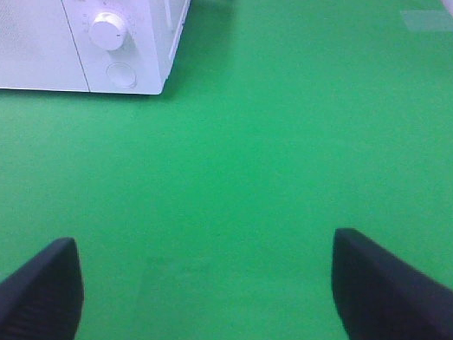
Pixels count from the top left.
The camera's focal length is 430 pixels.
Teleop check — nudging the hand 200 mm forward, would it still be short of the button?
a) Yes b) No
a) Yes
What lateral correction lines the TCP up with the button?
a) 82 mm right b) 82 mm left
b) 82 mm left
